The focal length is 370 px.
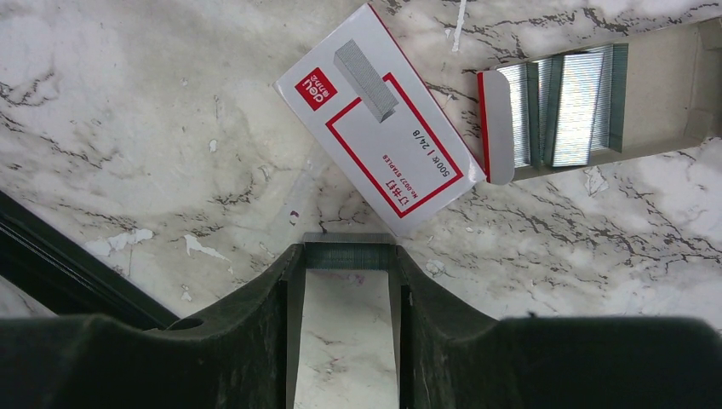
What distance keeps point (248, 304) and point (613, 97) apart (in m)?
0.127

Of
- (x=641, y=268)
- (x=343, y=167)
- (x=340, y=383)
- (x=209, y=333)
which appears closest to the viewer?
(x=209, y=333)

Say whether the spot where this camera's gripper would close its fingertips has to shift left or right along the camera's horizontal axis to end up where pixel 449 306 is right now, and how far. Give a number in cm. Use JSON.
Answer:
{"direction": "right", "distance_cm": 2.5}

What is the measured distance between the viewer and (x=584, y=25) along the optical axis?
11.8 centimetres

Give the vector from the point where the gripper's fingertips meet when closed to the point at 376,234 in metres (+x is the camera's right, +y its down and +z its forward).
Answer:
(0.011, -0.008, 0.000)

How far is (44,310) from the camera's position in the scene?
0.552 ft

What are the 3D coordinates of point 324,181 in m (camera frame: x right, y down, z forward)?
(-0.015, -0.010, 0.141)

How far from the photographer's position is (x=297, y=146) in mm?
136

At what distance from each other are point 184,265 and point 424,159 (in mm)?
110

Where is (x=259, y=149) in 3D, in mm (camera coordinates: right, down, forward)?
(-39, -21, 137)

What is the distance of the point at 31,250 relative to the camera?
14.7cm

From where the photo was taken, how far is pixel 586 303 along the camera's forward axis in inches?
6.24

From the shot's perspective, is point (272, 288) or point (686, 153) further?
point (686, 153)

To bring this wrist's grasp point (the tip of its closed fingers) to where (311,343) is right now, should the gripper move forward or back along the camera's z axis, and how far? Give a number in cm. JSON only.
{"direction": "forward", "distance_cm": 2.2}

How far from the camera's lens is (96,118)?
13.4 cm

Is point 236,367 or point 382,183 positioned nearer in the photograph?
point 236,367

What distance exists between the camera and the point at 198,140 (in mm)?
136

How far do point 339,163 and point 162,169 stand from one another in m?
0.070

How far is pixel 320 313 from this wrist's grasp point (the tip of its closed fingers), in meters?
0.035

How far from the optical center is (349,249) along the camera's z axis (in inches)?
5.81

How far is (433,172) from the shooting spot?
0.127 m

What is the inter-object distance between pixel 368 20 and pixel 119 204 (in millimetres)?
119

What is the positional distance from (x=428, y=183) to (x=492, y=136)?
1.03 inches

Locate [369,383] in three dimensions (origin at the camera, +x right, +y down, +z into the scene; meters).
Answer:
(0.003, 0.086, 0.179)

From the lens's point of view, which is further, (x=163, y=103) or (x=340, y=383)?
(x=340, y=383)

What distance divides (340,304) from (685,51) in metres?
0.155

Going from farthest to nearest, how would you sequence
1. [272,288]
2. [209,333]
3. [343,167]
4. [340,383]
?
[340,383] → [343,167] → [272,288] → [209,333]
